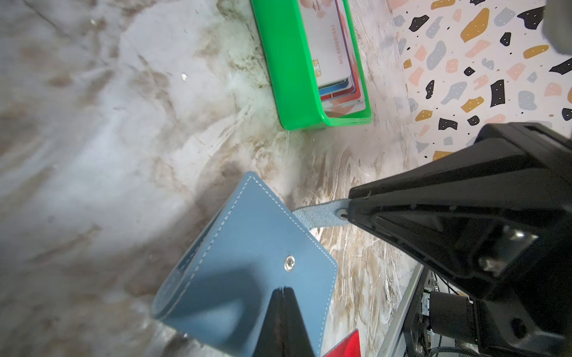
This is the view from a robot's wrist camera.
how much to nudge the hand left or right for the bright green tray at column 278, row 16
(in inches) left by 0.1
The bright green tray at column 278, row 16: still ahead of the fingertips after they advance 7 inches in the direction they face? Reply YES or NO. NO
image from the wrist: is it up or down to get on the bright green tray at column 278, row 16 up
